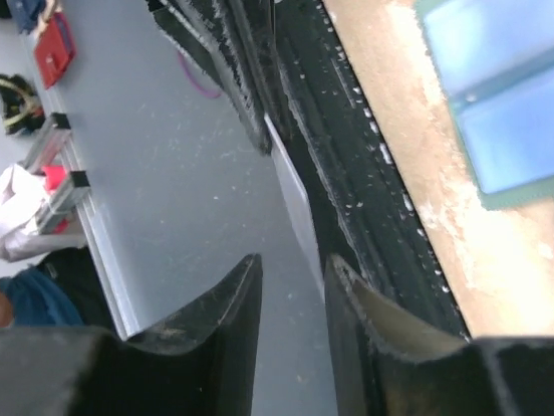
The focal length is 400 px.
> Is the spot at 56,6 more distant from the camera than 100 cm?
No.
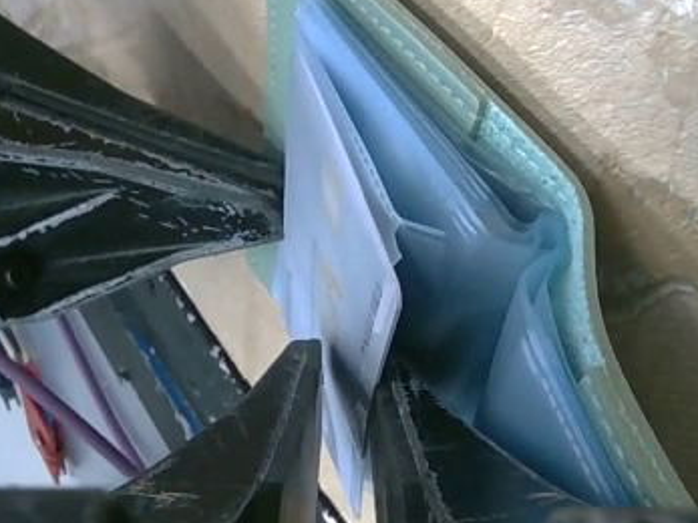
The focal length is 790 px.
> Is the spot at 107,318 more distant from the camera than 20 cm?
Yes.
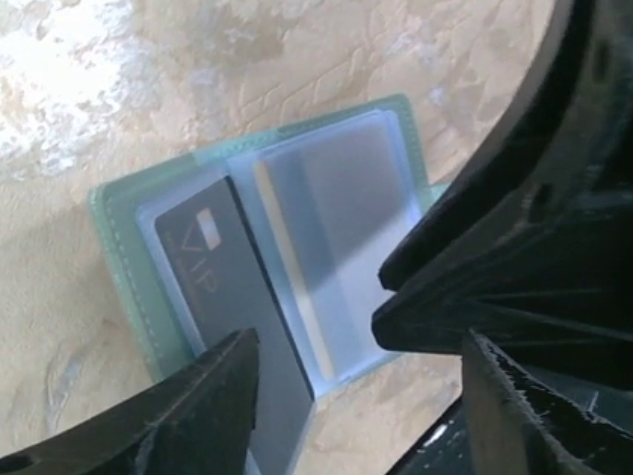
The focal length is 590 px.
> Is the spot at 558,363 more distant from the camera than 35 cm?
No.
